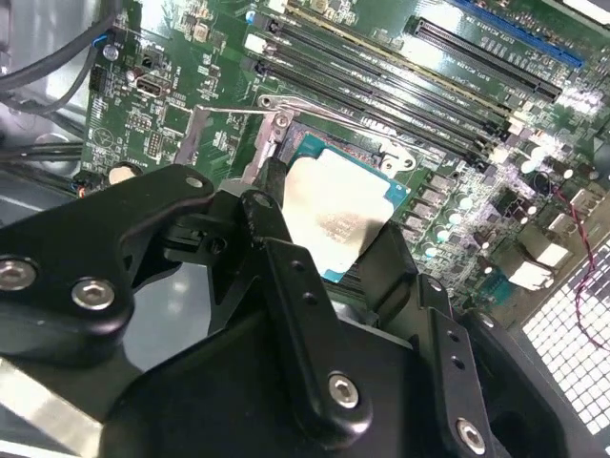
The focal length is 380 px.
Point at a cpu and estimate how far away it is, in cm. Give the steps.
Position in the image: (335, 213)
Opposite edges: (287, 174), (372, 239)
Apparent size = √((372 − 287)² + (239 − 174)²) = 107 px
True size ≈ 4.1 cm
Depth = focal length × true size / apparent size = 380 × 4.1 / 107 = 14.6 cm
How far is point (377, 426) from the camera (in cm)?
6.8
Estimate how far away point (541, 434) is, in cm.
8.5
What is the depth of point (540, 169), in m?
0.24
